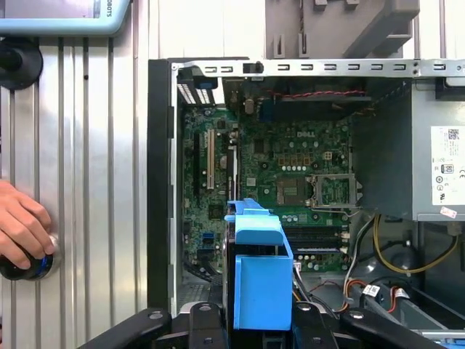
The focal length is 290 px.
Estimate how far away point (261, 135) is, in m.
0.427
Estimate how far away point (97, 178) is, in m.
0.452
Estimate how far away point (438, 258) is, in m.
0.358
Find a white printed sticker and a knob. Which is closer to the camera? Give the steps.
White printed sticker: pixel (447, 138), depth ≈ 28.1 cm
Knob: pixel (41, 268), depth ≈ 42.1 cm
Comparison: 28.1 < 42.1
Answer: white printed sticker
